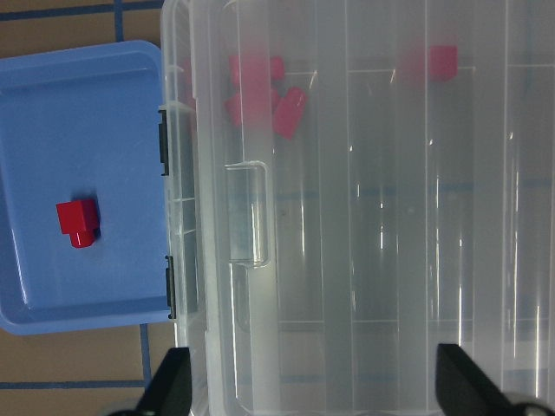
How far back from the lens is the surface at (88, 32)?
19.0in
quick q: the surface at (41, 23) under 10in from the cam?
Nope
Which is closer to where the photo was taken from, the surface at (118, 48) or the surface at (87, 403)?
The surface at (118, 48)
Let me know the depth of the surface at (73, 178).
19.7in
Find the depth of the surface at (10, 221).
20.0in
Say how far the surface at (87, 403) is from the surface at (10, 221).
10.1in
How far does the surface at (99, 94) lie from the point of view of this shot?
19.2in
